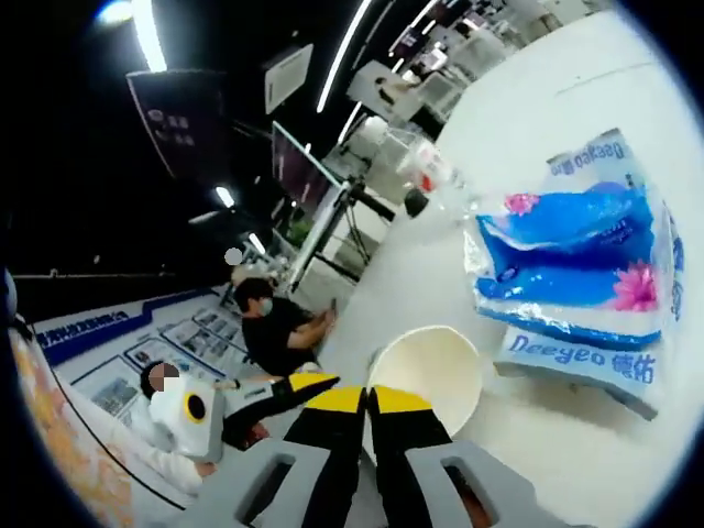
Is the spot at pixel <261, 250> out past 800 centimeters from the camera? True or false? false
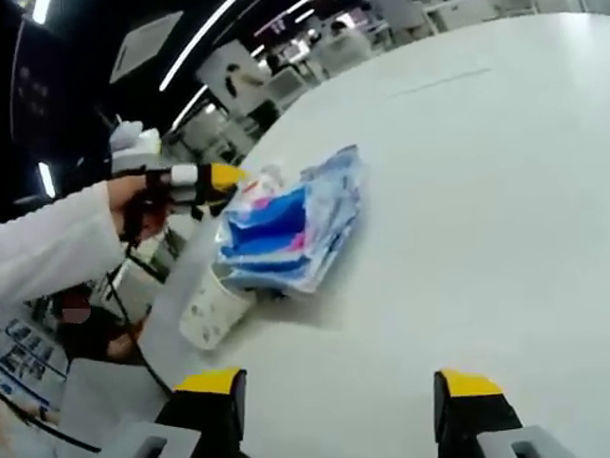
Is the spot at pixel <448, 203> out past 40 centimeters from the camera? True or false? false
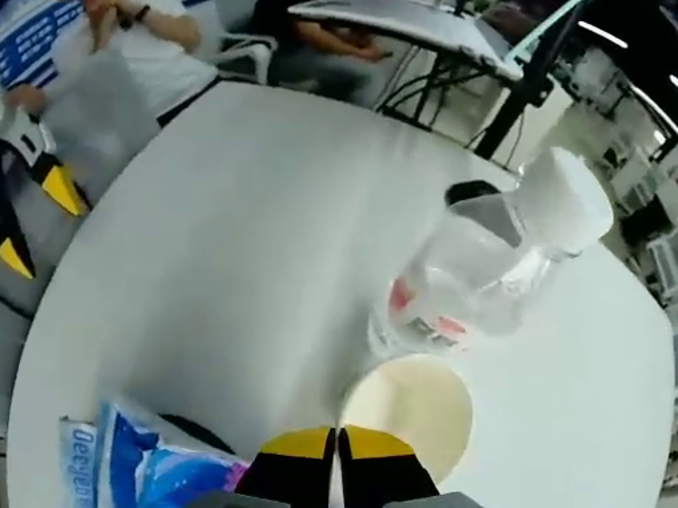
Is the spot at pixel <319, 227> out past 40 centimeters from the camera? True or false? false
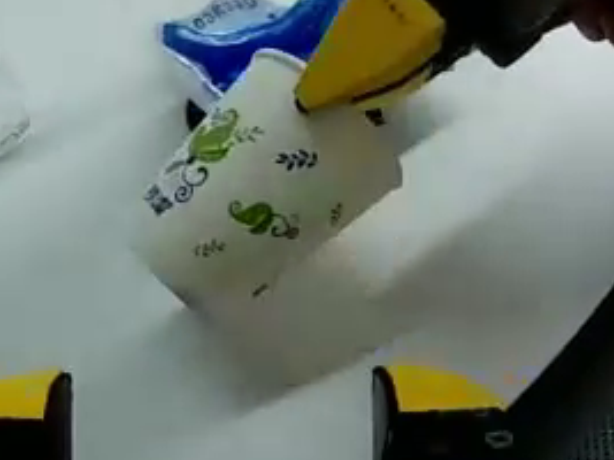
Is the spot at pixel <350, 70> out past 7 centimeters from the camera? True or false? true
